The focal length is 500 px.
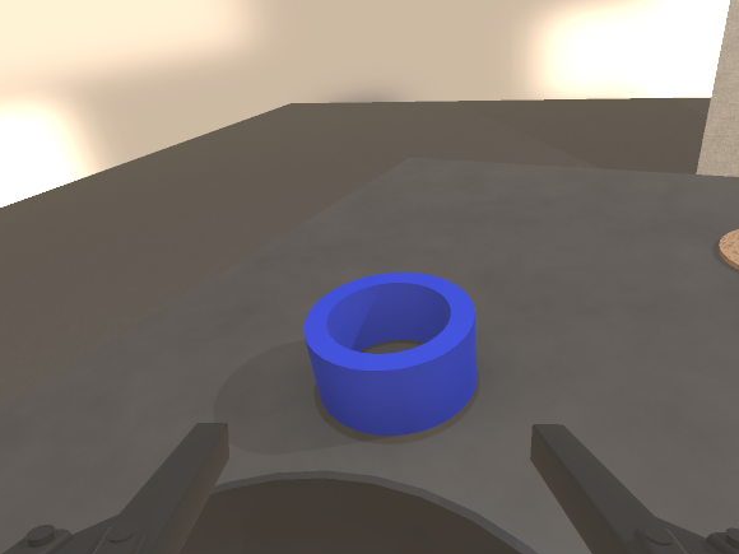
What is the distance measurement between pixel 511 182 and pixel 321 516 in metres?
0.51

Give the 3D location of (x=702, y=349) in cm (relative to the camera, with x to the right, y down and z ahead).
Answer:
(20.5, 4.5, 31.2)

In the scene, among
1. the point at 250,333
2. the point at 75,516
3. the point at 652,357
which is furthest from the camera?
the point at 250,333

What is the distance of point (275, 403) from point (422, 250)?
0.725ft

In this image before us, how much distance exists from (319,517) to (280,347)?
0.689ft

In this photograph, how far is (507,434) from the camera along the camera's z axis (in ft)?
0.90

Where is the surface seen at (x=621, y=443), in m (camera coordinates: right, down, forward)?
(0.130, 0.086, 0.260)

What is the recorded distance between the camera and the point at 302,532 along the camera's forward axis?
174mm

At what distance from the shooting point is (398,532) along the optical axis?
16.5cm

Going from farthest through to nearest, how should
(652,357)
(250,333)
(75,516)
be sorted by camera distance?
(250,333), (652,357), (75,516)

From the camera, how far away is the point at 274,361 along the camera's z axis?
0.36 metres

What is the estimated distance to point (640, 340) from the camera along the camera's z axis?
12.87 inches

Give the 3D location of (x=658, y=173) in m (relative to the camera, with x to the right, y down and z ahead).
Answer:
(0.320, -0.114, 0.563)

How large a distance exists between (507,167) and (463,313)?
1.337ft

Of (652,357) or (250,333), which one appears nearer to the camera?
(652,357)

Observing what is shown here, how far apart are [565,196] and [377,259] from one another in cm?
22.4

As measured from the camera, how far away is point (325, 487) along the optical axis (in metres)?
0.17

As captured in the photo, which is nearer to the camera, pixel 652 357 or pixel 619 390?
pixel 619 390

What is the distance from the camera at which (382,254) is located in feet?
1.59

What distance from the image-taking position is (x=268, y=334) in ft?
1.28

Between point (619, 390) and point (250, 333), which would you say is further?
point (250, 333)

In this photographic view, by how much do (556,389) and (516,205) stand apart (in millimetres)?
284

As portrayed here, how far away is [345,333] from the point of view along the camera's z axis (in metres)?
0.34
